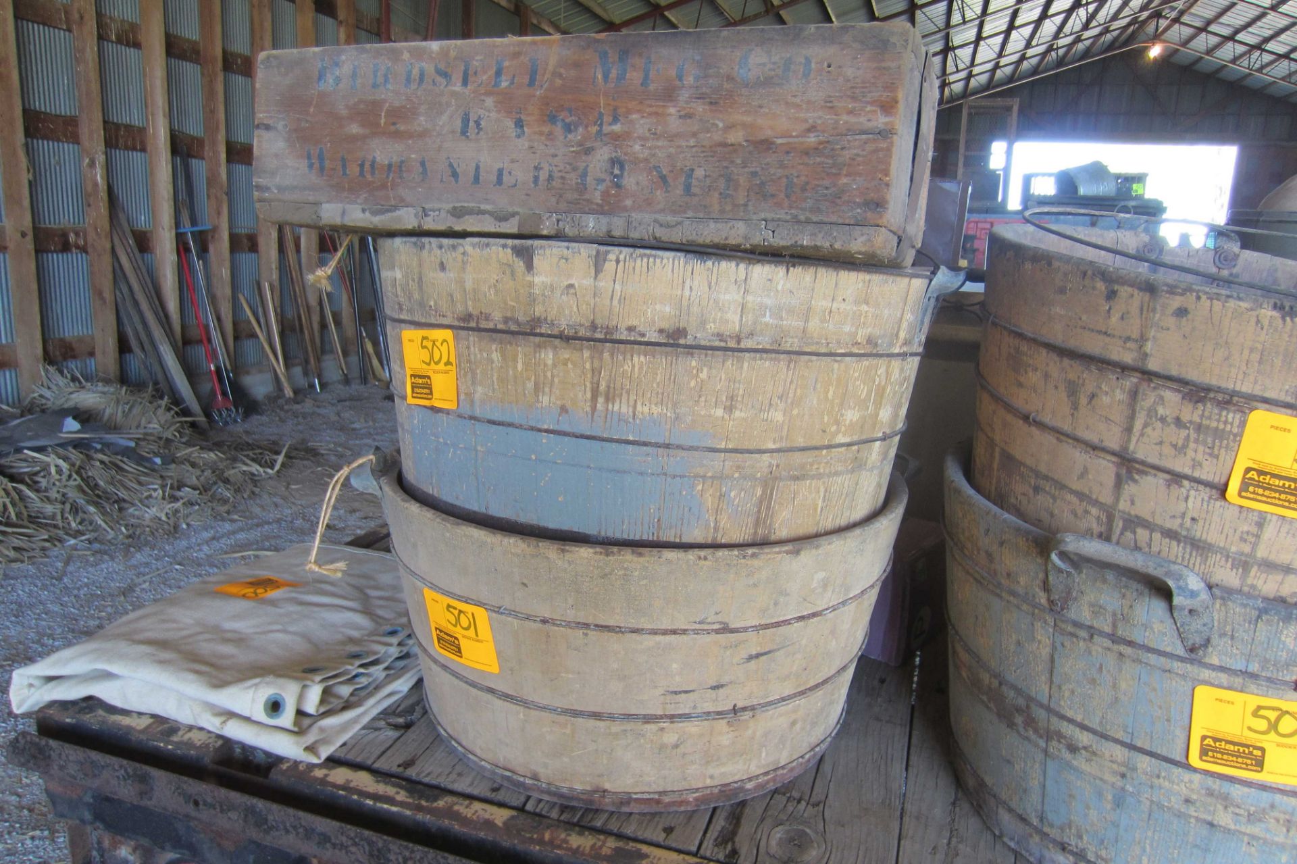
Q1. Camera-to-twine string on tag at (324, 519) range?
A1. Looks like 1073 mm.

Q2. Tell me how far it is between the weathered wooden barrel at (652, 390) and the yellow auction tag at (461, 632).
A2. 288 mm

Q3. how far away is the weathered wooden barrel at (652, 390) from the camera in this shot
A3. About 832 mm from the camera.

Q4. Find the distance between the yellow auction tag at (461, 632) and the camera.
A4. The depth is 930 mm.

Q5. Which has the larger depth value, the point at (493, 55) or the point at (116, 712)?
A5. The point at (116, 712).

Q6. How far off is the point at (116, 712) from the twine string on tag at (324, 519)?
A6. Just about 273 mm.

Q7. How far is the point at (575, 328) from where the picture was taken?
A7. It's 827 mm away.

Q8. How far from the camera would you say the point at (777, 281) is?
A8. The depth is 813 mm.

